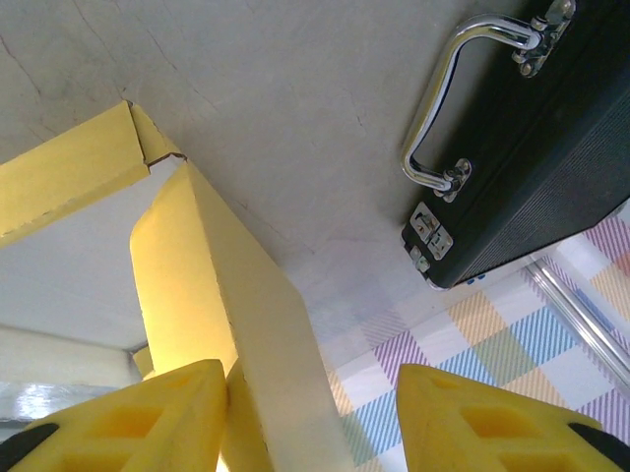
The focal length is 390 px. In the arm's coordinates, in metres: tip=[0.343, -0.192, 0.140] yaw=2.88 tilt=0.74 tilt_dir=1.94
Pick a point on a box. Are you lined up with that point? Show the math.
Box: at (227, 296)
Spot straight below the gripper: (163, 93)
Error right in the image ~ -0.010 m (as if seen from straight overhead; perspective puts the point's pixel right of the landing spot)
Error up in the image ~ -0.013 m
Image right, in the arm's axes = (cos(yaw), sin(yaw)) = (cos(2.88), sin(2.88)) = (-0.966, 0.259)
Image up, in the arm's axes = (-sin(yaw), cos(yaw)) = (-0.259, -0.966)
Move = error right * image right + error up * image up = -0.010 * (-0.966, 0.259) + (-0.013) * (-0.259, -0.966) = (0.013, 0.010) m
New position = tip + move = (0.343, -0.192) + (0.013, 0.010) = (0.356, -0.182) m
Length of the move = sqrt(0.013**2 + 0.010**2) = 0.016 m
Lined up (within 0.02 m)? 0.016 < 0.02, so yes
